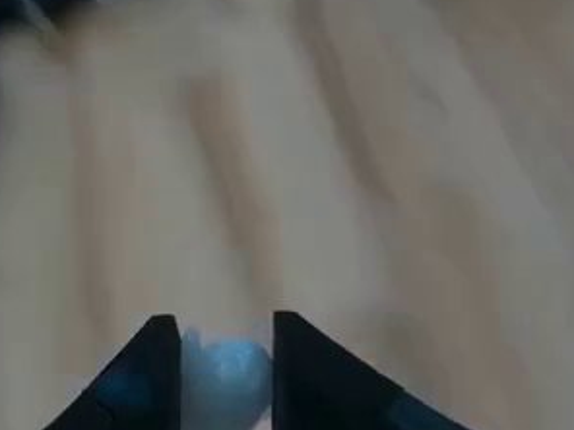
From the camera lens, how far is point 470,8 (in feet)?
1.14

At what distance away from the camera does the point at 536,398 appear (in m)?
0.25

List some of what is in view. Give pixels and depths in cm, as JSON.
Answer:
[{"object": "small white trinket", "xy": [222, 390], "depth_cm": 9.4}]

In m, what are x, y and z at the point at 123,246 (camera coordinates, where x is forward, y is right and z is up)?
(0.327, -0.088, -0.017)

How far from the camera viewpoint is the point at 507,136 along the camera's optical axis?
305mm

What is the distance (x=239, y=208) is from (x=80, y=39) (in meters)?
0.20

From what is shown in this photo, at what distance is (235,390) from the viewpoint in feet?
0.31

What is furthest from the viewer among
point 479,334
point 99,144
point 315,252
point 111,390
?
point 99,144

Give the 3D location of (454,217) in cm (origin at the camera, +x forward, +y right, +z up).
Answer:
(29.1, 7.0, -0.2)

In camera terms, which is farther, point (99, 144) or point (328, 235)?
point (99, 144)

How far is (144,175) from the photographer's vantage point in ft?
1.14

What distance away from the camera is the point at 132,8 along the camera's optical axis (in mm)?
425

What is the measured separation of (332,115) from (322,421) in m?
0.27

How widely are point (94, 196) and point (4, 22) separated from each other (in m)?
0.20

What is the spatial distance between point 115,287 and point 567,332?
0.20 metres

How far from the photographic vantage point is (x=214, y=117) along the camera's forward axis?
35.7 centimetres

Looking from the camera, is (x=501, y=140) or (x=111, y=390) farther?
(x=501, y=140)

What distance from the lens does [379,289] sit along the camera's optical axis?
0.28 m
